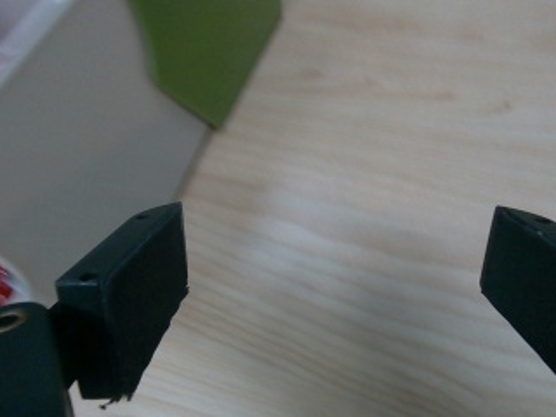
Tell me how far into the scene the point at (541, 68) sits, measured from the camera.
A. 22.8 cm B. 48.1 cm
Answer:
A
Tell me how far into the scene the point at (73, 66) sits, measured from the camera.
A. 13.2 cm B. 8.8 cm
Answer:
A
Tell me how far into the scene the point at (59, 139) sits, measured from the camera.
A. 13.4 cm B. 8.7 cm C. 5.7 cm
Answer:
A
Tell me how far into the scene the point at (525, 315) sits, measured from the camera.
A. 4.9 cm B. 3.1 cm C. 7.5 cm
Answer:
C
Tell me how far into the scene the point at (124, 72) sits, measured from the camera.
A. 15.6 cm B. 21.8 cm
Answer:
A
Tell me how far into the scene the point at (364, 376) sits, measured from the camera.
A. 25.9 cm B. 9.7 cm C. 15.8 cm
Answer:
C
